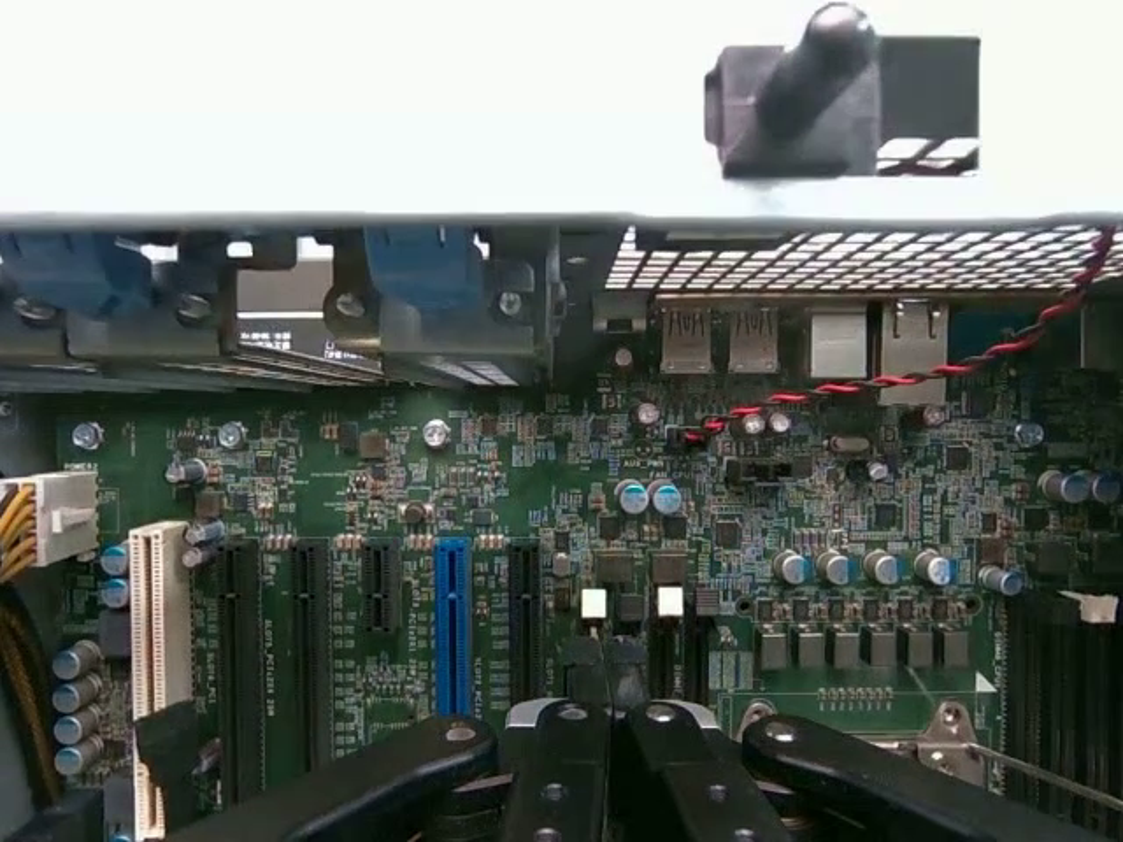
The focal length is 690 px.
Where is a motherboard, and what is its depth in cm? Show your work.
Pixel: (392, 556)
Endpoints: (68, 607), (1035, 563)
Apparent size = sqrt((1035 - 68)**2 + (607 - 563)**2) = 968 px
Actual size ~ 28.1 cm
Depth = focal length * actual size / apparent size = 690 * 28.1 / 968 = 20.0 cm
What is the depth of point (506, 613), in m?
0.199
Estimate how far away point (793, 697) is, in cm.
19.9
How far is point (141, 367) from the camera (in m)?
0.105
